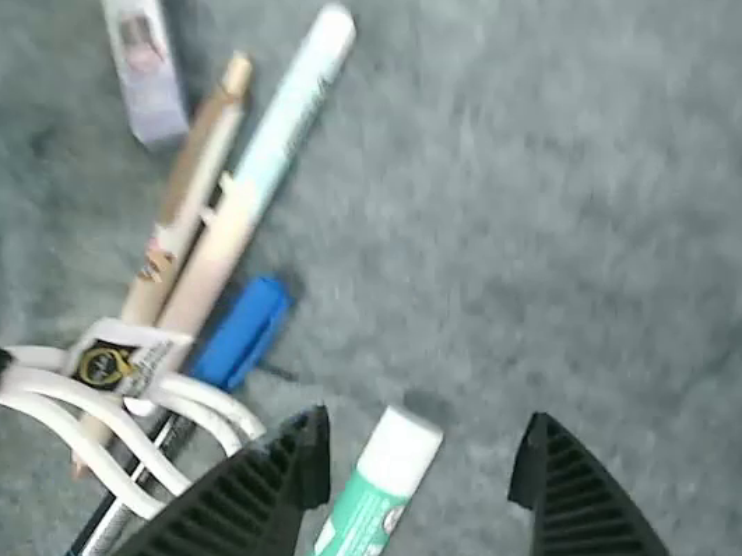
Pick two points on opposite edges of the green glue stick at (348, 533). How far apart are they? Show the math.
Actual size ~ 2.0 cm
Opposite edges: (326, 521), (381, 551)
Size in the image = sqrt((381 - 326)**2 + (551 - 521)**2) = 63 px
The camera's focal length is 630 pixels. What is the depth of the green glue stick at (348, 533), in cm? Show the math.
Distance from the camera = focal length * actual size / size in the image = 630 * 2.0 / 63 = 20.0 cm
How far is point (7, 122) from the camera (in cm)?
22.5
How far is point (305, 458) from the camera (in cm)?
11.4
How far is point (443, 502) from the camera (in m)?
0.209
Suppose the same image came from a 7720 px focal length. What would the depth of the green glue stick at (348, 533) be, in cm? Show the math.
Distance from the camera = focal length * actual size / size in the image = 7720 * 2.0 / 63 = 245.1 cm
